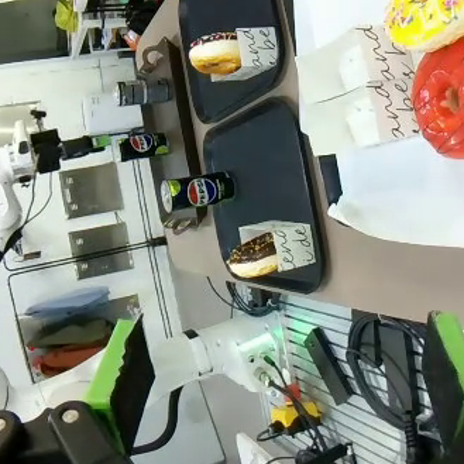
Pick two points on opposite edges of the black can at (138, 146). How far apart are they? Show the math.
Actual size ≈ 10.5 cm
Endpoints: (120, 149), (166, 142)
Size in the image = √((166 - 120)² + (149 - 142)²) = 47 px
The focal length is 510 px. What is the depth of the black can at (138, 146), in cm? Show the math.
Depth = focal length · actual size / size in the image = 510 · 10.5 / 47 = 113.9 cm
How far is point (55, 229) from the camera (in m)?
3.221
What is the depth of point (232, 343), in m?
1.107
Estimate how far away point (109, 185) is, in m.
3.391
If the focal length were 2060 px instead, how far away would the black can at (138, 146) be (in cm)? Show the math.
Depth = focal length · actual size / size in the image = 2060 · 10.5 / 47 = 460.2 cm
